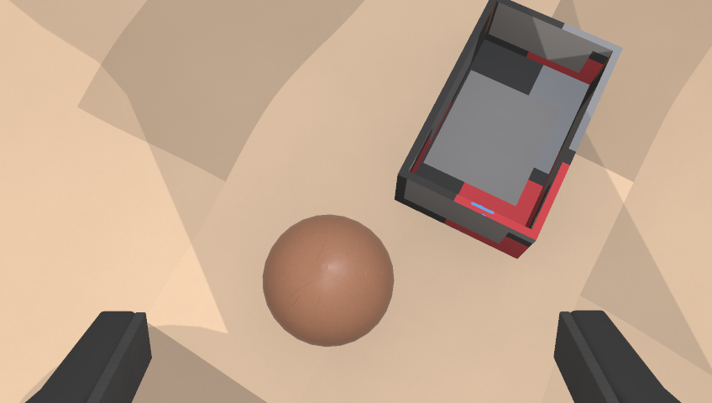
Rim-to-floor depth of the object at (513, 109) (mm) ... 22
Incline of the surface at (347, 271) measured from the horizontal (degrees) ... 21
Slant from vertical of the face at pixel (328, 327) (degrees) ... 38
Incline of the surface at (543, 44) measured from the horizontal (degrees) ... 90
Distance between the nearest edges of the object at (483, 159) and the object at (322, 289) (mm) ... 17
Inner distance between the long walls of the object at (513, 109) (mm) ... 37
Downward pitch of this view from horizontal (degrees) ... 73
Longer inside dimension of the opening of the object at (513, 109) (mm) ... 61
